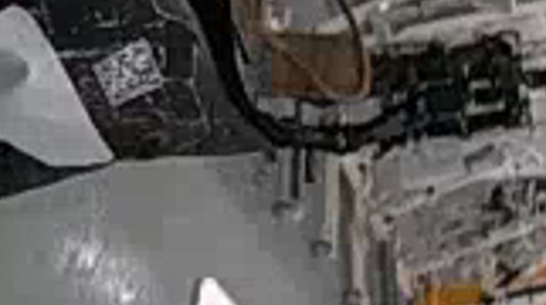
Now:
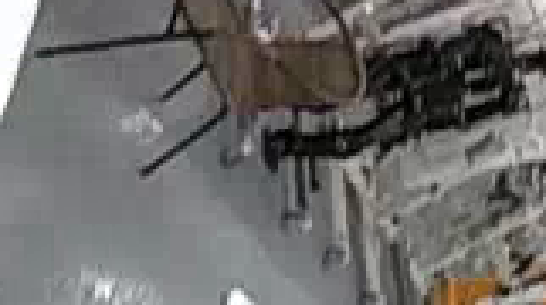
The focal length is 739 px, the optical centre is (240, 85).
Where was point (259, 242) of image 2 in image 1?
[249, 228]
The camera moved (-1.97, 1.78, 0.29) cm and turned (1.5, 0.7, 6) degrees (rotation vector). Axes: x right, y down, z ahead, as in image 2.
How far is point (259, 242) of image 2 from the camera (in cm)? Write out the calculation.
Match in image 1: (249, 228)
Lens distortion: small
Corrected for the turn = (249, 228) rotated by (-1.5, -0.7, -6) degrees = (256, 247)
Disparity in y = 247 − 242 = 5 px, too small to triangulate
Depth ≈ 315.1 cm
